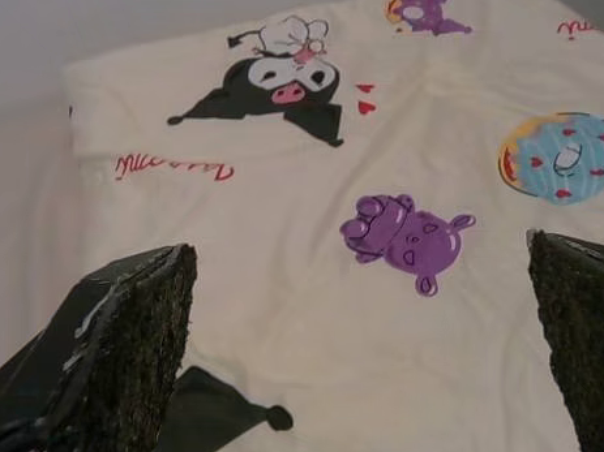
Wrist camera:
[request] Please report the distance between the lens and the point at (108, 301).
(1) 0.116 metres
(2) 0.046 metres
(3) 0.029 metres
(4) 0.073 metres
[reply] (4)
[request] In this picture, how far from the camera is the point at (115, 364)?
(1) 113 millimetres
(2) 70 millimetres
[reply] (2)
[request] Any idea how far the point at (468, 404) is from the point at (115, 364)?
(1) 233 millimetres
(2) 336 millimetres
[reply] (2)
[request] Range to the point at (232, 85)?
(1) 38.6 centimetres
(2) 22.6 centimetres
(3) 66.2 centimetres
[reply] (3)
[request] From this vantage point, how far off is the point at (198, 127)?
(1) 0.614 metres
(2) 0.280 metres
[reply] (1)
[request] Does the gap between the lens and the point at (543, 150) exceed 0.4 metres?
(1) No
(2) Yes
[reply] (2)
